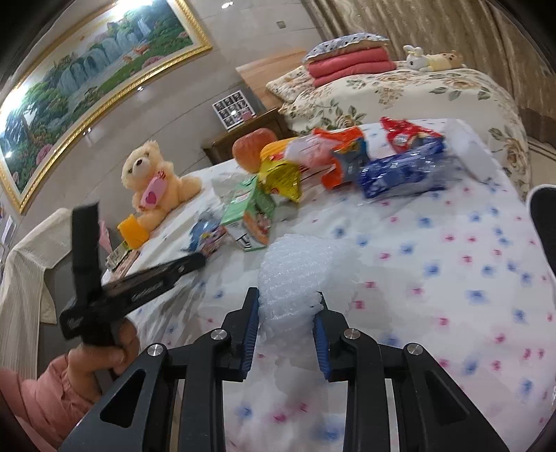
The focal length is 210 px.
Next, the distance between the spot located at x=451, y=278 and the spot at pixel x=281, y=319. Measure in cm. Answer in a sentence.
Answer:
I'd say 12.0 centimetres.
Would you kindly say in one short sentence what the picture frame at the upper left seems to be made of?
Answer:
It seems to be made of gold-coloured wood or a similar gilded material.
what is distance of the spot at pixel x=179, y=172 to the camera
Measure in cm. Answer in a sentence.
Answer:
I'd say 144.8 centimetres.
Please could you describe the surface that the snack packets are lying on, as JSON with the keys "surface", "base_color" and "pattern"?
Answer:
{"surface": "table or tablecloth", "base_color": "white", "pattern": "small purple flowers"}
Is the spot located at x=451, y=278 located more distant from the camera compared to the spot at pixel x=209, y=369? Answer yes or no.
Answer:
yes
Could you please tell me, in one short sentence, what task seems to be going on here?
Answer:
The gripper seems to be picking up or moving a crumpled white item over a table.
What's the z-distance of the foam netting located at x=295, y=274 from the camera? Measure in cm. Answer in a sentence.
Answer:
It's 11.0 centimetres away.
